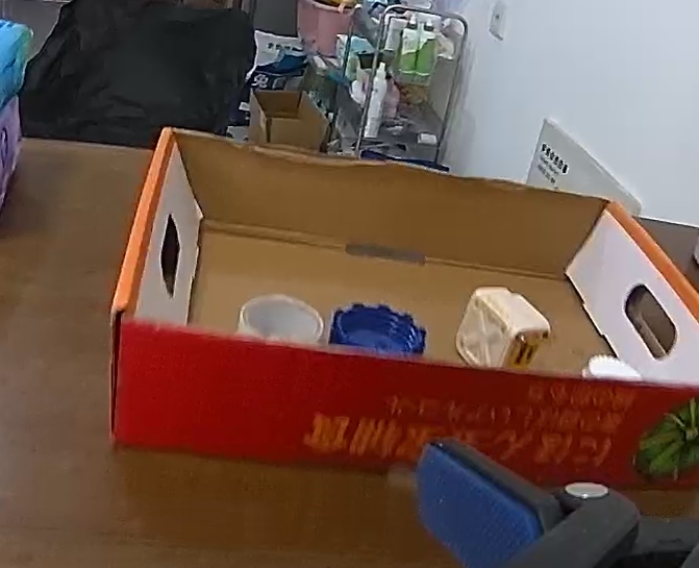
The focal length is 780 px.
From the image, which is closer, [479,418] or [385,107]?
[479,418]

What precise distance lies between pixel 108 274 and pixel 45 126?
120.8 cm

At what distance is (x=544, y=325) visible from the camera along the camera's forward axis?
1.416 feet

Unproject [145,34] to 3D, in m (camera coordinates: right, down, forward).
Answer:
(-0.452, -0.570, 1.672)

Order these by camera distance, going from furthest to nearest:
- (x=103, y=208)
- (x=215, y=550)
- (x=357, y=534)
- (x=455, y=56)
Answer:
1. (x=455, y=56)
2. (x=103, y=208)
3. (x=357, y=534)
4. (x=215, y=550)

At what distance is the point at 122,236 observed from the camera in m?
0.499

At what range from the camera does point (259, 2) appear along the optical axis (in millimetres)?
2929

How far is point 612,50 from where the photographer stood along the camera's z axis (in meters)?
1.398

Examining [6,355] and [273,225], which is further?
[273,225]

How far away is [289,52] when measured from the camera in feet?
9.333

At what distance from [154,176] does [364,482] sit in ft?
0.652

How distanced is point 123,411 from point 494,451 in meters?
0.171

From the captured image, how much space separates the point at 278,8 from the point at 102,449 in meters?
2.840

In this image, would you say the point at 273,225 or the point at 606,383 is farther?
the point at 273,225

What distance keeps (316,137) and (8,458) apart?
2.069 meters

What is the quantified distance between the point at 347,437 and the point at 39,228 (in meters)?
0.267

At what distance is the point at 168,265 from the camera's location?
400mm

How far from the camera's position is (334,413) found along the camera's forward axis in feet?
1.097

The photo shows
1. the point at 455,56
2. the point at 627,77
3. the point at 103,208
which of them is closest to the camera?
the point at 103,208

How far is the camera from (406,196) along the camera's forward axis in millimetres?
534

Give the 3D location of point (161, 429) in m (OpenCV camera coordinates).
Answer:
(-0.081, 0.065, 0.331)

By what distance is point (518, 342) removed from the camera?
0.422m

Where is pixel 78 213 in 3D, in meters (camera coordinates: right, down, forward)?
(-0.186, -0.049, 0.513)
